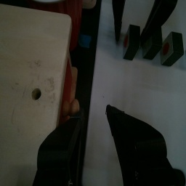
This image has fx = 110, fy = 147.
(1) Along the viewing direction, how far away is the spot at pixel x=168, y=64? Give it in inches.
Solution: 10 inches
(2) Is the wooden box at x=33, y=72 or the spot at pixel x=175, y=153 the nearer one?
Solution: the wooden box at x=33, y=72
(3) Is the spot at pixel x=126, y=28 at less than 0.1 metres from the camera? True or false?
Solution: false
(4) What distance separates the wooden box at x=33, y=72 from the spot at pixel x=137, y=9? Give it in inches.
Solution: 12 inches
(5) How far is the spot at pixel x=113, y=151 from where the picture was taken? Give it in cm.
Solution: 20 centimetres
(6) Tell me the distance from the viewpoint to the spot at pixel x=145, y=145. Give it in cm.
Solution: 7 centimetres
